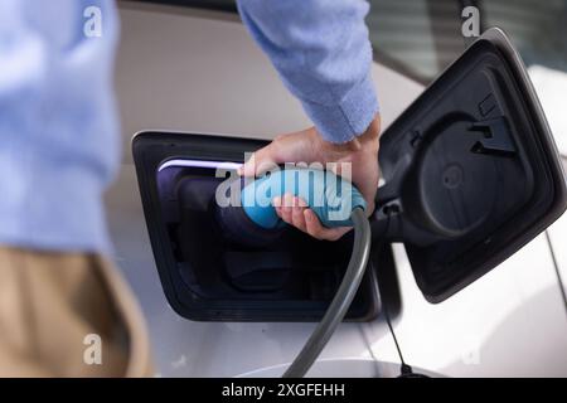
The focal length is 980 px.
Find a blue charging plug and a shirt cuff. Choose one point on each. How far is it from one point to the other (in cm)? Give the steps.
Blue charging plug: pixel (305, 188), depth ≈ 122.3 cm
Shirt cuff: pixel (345, 113), depth ≈ 109.0 cm
Difference in the image plane ≈ 9.1 cm
Depth difference = 122.3 − 109.0 = 13.3 cm
Distance = √(difference in the image plane² + depth difference²) = √(9.1² + 13.3²) = 16.1 cm
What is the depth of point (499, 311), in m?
1.36
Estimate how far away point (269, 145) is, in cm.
132.5
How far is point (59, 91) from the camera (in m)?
0.73
